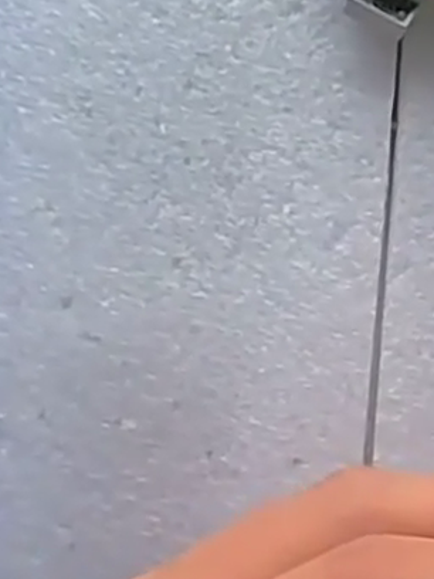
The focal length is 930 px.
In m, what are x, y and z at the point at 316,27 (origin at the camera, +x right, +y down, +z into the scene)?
(0.020, -0.051, 0.178)

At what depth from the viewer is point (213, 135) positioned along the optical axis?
184mm

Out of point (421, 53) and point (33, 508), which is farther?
point (33, 508)

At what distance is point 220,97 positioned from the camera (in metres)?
0.183

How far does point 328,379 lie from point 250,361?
0.016m

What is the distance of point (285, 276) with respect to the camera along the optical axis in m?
0.182

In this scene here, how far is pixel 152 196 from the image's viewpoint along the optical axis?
0.612ft

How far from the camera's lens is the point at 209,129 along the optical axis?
184 millimetres

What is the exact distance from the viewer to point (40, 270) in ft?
0.625

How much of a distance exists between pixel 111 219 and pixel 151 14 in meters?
0.042

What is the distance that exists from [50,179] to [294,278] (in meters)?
0.053

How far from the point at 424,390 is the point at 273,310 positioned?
0.033m

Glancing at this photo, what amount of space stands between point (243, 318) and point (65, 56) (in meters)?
0.064

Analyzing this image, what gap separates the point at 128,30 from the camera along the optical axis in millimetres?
185

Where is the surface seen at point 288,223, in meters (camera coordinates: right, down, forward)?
(0.014, -0.013, 0.181)

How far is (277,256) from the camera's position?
0.182 meters

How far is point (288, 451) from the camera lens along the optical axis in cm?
18.4

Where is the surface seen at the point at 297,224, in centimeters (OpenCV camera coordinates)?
(1.6, -1.3, 18.1)

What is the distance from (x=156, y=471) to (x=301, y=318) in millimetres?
42
